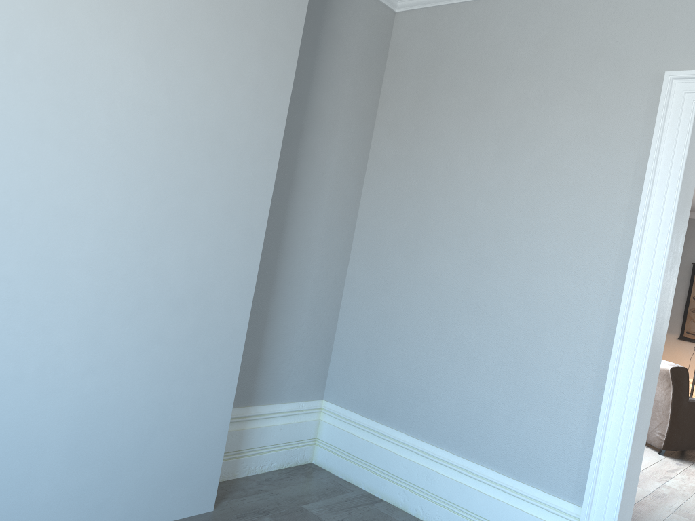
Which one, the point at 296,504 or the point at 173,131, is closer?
the point at 173,131

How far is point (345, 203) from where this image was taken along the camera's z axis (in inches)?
135

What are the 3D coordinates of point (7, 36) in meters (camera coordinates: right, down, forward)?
(-1.01, -0.65, 1.78)

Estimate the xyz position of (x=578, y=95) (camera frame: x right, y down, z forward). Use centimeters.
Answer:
(105, -74, 274)

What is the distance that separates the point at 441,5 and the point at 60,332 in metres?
2.54

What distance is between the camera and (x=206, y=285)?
2447 millimetres

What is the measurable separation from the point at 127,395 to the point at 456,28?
2.44 metres

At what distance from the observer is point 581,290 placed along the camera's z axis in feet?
8.64

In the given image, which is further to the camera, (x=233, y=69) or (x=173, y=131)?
(x=233, y=69)

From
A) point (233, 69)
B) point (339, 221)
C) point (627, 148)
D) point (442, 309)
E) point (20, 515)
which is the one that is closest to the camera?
point (20, 515)

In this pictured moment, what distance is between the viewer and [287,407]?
3.28m

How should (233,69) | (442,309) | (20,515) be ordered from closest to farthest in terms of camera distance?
(20,515), (233,69), (442,309)

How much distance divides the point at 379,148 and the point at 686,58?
1579 mm

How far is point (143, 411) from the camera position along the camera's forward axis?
2311mm

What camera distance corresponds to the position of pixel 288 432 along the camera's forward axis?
3.28 m

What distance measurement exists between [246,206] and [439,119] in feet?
4.12

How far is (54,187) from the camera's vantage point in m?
1.95

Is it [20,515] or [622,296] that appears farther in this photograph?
[622,296]

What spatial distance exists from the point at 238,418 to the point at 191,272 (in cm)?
99

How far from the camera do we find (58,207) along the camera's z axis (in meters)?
1.96

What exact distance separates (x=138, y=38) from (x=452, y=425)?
7.20 feet

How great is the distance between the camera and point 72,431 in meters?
2.11

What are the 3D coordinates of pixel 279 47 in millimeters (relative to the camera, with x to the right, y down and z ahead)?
(-286, -885, 2551)
